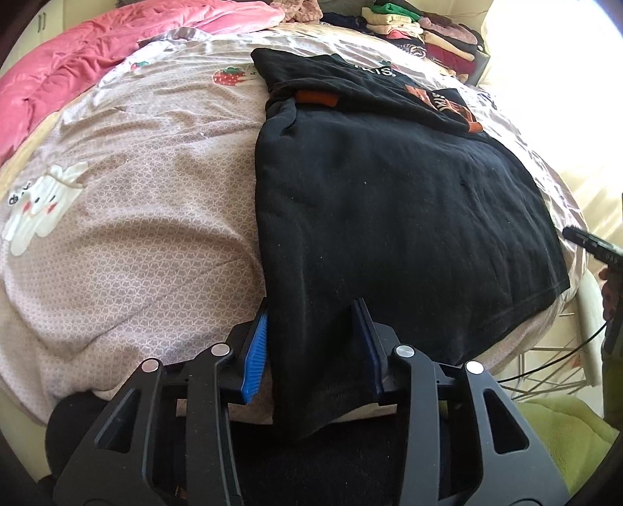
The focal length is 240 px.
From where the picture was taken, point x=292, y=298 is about 10 cm away.
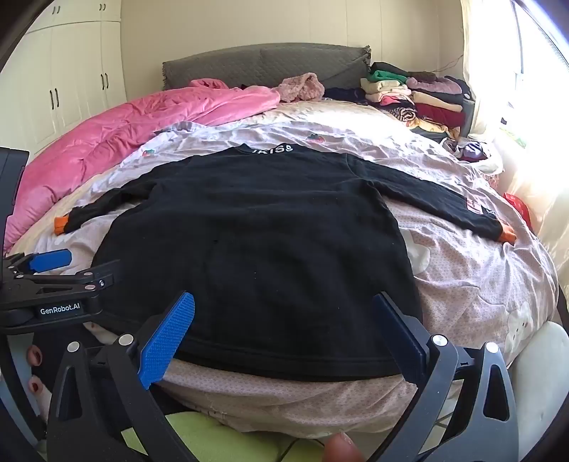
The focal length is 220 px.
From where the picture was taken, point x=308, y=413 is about 16 cm away.
